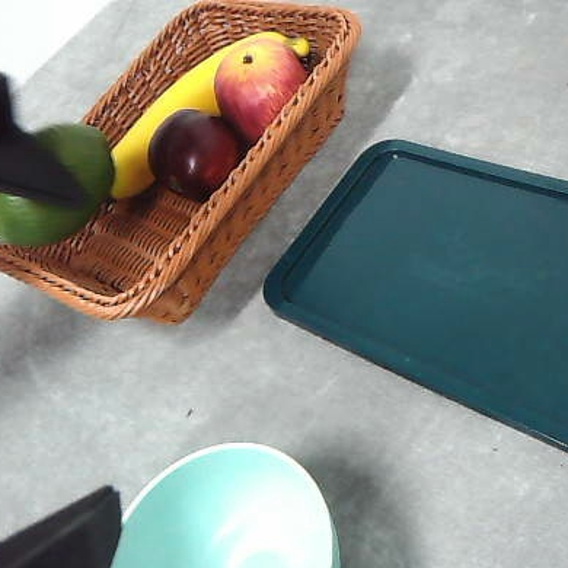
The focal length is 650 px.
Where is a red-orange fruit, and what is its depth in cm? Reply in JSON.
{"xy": [258, 86], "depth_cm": 47.5}
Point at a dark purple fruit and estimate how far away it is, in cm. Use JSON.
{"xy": [191, 149], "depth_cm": 46.8}
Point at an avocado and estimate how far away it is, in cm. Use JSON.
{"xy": [86, 158], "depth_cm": 42.9}
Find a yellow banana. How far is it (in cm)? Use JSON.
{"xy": [182, 104], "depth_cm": 51.9}
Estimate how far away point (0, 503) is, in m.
0.432
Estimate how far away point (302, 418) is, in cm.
39.6
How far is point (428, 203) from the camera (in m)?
0.451
